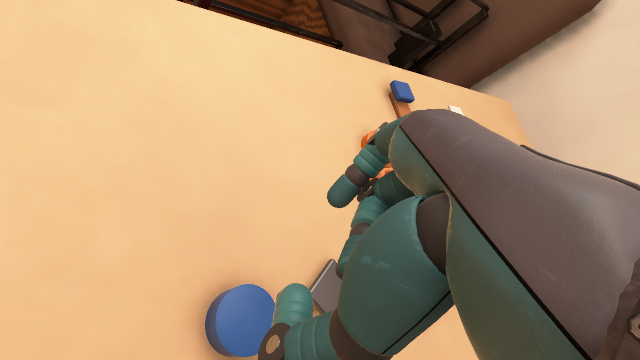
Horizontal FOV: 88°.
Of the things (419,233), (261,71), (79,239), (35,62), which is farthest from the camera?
(261,71)

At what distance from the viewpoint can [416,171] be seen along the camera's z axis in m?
0.10

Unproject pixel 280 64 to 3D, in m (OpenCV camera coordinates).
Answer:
(-0.048, -0.139, 0.397)

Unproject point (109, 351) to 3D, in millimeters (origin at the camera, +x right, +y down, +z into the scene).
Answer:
(-126, 103, 198)

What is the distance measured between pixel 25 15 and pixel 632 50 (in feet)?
4.13

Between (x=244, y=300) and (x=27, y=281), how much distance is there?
0.13m

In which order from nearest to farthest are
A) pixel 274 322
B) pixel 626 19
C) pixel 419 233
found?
pixel 419 233, pixel 274 322, pixel 626 19

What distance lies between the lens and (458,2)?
1.08 metres

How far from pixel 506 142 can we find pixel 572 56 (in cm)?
119.6

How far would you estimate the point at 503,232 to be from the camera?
0.06 m

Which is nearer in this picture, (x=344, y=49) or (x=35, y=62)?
(x=35, y=62)

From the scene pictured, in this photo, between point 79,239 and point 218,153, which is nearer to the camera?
point 79,239

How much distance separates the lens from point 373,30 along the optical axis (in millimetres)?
1168

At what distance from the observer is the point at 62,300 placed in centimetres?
19.4

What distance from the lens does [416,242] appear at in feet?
0.26

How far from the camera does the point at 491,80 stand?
115.8cm

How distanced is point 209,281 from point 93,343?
0.251 feet

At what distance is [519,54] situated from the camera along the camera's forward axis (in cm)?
102.5

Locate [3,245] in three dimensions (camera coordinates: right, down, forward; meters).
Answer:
(-0.180, 0.037, 0.188)

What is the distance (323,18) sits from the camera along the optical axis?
1261 mm

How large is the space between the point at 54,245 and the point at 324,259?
209 millimetres

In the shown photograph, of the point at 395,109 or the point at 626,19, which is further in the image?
the point at 626,19

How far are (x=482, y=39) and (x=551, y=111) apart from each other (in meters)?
0.31
